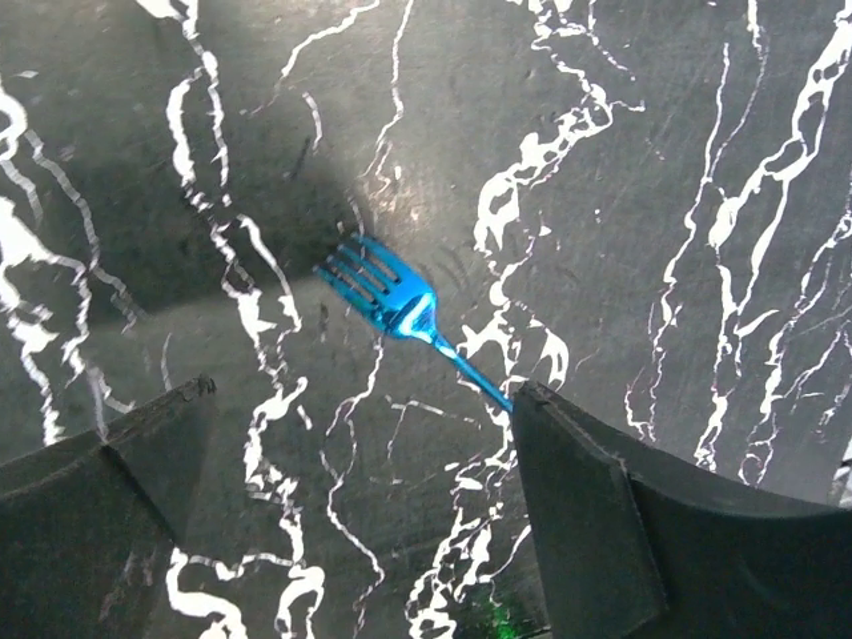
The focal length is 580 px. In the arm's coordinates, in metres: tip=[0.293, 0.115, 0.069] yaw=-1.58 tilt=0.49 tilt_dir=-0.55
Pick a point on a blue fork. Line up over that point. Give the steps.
Blue fork: pixel (380, 285)
Where the gripper would land: (321, 305)
Offset right in the image ~ 0.020 m
Offset up in the image ~ 0.006 m
Image right, in the arm's axes = (cos(yaw), sin(yaw)) = (cos(-1.58), sin(-1.58)) = (-0.009, -1.000)
Image up, in the arm's axes = (-sin(yaw), cos(yaw)) = (1.000, -0.009)
Move = offset right * image right + offset up * image up = 0.020 * (-0.009, -1.000) + 0.006 * (1.000, -0.009) = (0.006, -0.020) m
Target = tip + move = (0.293, 0.115) + (0.006, -0.020) = (0.299, 0.095) m
Distance to move = sqrt(0.006**2 + (-0.020)**2) = 0.021 m
Lined up before moving (within 0.02 m)? 0.021 >= 0.02, so no
